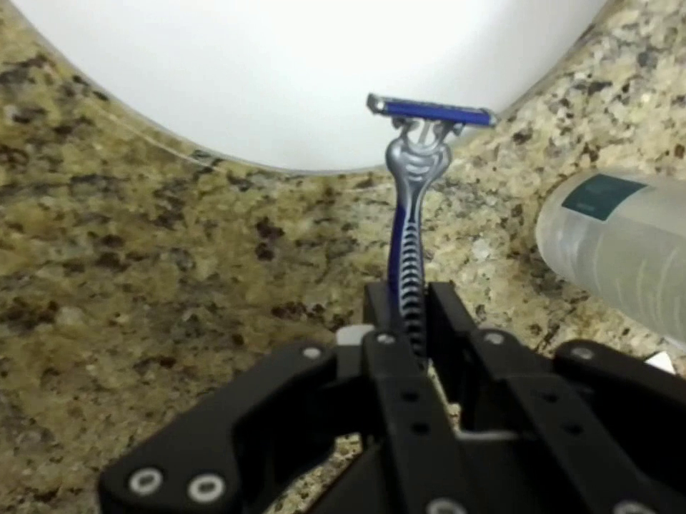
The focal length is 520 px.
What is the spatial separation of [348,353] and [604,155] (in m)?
0.19

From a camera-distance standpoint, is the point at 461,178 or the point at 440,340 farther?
the point at 461,178

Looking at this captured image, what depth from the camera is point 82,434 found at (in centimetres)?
25.8

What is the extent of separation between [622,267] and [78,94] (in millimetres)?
231

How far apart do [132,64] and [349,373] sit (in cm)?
18.1

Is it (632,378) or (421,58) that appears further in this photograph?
(421,58)

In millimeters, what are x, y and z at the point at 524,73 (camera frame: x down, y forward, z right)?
(-91, 265, 90)

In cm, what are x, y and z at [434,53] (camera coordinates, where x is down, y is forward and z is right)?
(-10.0, 26.1, 4.5)

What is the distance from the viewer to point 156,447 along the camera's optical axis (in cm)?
8.9

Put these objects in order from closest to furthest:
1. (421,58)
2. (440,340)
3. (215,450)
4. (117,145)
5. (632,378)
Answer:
(215,450), (632,378), (440,340), (117,145), (421,58)

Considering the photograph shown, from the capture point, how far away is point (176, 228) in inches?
9.24

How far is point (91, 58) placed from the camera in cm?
22.1

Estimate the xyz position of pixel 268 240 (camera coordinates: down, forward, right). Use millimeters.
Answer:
(-8, 242, -35)

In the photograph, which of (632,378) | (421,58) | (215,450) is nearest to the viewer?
(215,450)

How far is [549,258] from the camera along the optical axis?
10.26 inches

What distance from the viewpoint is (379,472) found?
87 mm

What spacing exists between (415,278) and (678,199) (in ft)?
0.37

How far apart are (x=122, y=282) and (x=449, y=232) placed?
15.7 cm

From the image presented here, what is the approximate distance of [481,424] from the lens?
129mm

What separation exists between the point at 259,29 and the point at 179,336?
15.0 centimetres

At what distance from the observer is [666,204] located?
0.668 feet

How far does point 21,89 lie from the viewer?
0.21m

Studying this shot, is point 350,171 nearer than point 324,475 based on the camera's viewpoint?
Yes
